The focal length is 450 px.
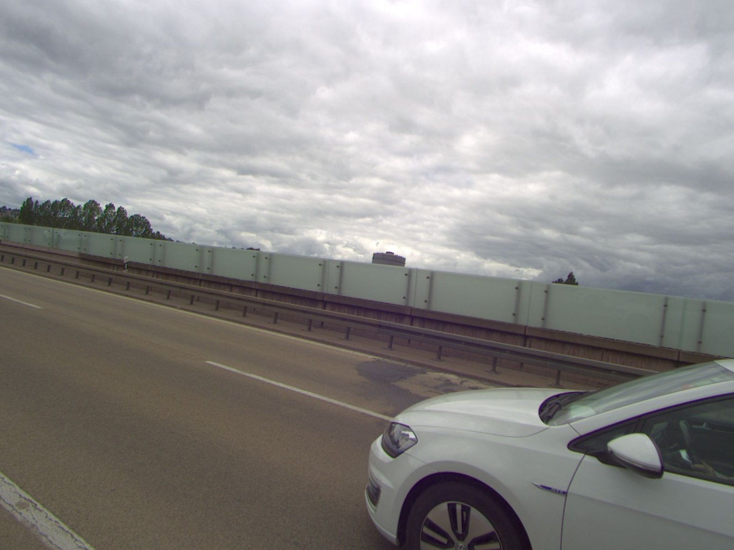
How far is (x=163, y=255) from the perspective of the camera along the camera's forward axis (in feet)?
60.5

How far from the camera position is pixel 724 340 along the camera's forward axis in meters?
8.13

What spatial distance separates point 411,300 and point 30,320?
8217 millimetres

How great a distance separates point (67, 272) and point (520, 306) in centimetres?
2193

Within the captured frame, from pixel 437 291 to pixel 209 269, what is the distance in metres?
9.27

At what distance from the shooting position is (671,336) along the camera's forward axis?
28.3 ft

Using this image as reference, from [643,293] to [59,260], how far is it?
25326 mm

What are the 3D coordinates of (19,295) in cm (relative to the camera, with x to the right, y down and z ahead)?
(-924, 55, 1262)

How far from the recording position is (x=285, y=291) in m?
14.5

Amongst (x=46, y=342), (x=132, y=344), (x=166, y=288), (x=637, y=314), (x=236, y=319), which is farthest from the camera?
(x=166, y=288)

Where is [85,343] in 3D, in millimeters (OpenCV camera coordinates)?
(-4564, 1069, 7602)

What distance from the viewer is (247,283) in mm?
15494

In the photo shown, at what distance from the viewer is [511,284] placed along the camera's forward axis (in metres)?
10.4

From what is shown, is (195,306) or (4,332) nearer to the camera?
(4,332)

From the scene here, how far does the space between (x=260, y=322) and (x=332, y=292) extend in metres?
2.23

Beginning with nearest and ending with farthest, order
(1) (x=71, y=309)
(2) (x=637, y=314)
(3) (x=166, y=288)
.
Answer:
(2) (x=637, y=314) < (1) (x=71, y=309) < (3) (x=166, y=288)

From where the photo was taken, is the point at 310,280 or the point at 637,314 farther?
the point at 310,280

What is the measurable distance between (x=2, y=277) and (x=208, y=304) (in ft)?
24.6

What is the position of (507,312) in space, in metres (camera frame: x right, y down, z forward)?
(3.33, 0.86, 10.52)

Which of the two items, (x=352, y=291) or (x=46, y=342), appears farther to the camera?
(x=352, y=291)

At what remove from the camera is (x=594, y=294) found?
942cm

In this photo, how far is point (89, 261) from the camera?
21.7 metres

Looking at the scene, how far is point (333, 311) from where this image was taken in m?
13.5
